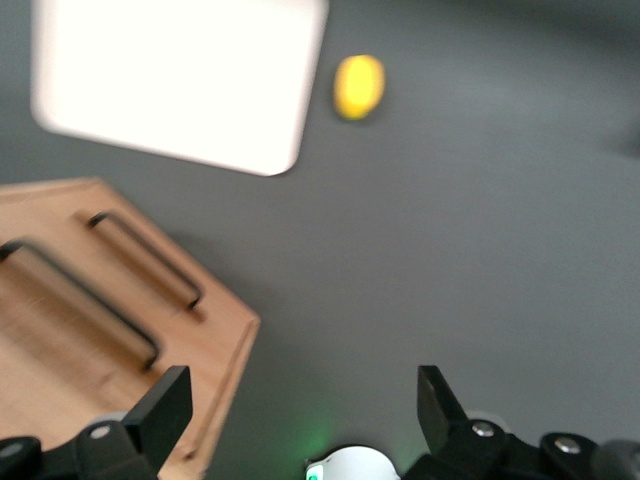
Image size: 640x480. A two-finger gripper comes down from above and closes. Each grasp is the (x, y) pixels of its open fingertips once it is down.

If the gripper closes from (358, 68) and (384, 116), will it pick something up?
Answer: No

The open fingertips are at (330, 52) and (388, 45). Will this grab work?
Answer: No

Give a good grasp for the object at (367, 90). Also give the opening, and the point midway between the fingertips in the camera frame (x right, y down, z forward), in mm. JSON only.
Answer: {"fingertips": [[333, 91], [383, 87]], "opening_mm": 72, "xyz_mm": [49, -218, 554]}

